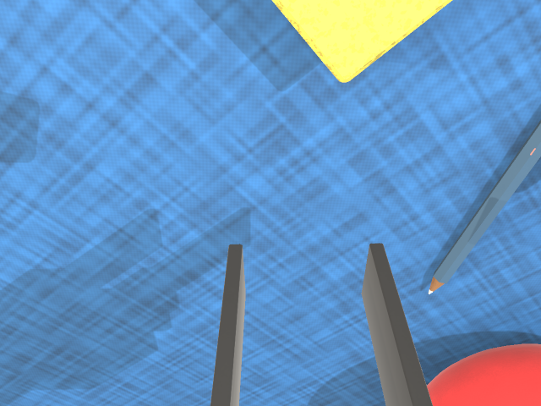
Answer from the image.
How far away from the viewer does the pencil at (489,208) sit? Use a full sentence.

Looking through the camera, the pencil at (489,208) is about 20.8 cm away.

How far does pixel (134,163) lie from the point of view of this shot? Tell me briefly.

The depth at pixel (134,163) is 19.6 cm.

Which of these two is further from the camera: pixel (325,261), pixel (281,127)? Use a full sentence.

Between pixel (281,127) and pixel (325,261), the one that lies farther from the camera is pixel (325,261).

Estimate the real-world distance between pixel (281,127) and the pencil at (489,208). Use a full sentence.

The 3D distance between pixel (281,127) and the pencil at (489,208) comes to 10.6 cm.

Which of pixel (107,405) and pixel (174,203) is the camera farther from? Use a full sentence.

Measured from the camera, the farther of pixel (107,405) and pixel (174,203) is pixel (107,405).

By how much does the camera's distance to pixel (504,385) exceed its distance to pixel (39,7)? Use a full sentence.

How much farther pixel (504,385) is than pixel (39,7) from the camera: 7.7 cm.

